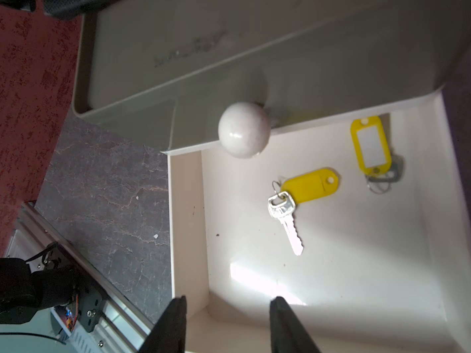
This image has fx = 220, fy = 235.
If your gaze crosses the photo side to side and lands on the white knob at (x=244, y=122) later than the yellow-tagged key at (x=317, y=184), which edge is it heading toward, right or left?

Left

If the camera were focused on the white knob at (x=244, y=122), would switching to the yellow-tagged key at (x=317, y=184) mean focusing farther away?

Yes

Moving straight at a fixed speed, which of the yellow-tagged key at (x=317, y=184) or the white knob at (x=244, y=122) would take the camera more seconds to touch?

The yellow-tagged key

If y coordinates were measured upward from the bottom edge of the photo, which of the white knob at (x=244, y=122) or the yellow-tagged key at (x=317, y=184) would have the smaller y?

The yellow-tagged key

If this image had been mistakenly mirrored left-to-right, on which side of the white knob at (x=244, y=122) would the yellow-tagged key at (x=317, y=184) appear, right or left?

Left

